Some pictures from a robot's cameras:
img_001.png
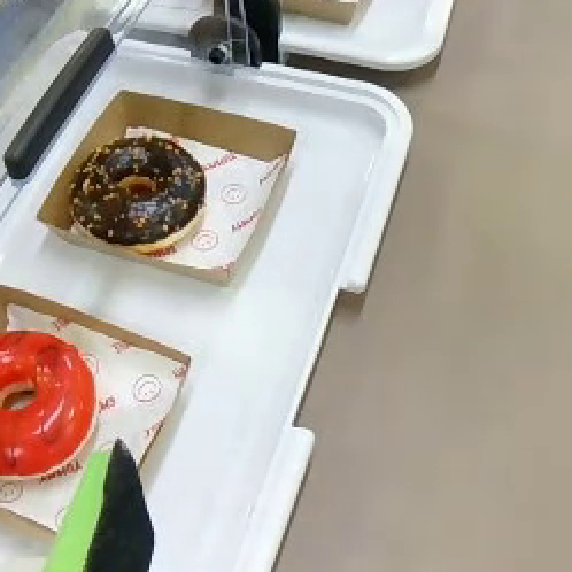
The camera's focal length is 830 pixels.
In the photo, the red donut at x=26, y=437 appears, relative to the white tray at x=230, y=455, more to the left.
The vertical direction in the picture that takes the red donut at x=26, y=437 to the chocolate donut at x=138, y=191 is up.
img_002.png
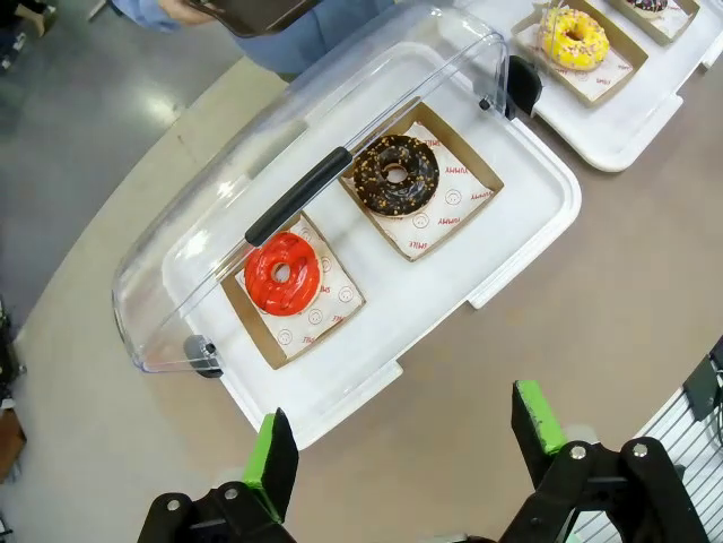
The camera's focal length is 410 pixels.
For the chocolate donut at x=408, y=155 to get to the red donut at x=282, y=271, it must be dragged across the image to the left.
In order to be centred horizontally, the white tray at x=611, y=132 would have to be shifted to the left.
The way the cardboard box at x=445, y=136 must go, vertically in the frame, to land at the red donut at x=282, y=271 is down.
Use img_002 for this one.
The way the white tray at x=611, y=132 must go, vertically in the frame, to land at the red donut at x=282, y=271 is down.
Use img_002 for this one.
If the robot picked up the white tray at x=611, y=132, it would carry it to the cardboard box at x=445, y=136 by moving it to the left in the frame.
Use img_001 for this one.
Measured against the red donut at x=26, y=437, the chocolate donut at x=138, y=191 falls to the right in the image.
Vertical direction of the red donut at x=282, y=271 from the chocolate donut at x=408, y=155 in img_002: down
